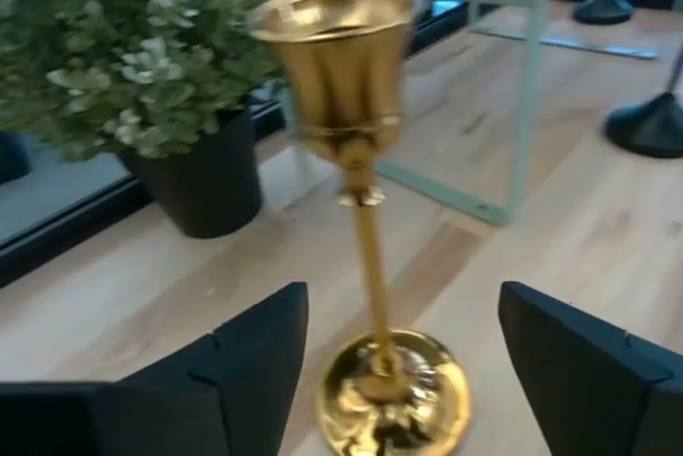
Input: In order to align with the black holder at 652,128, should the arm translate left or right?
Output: right
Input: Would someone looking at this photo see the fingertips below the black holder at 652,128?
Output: yes
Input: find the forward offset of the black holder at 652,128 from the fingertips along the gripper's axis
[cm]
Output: 21.5 cm
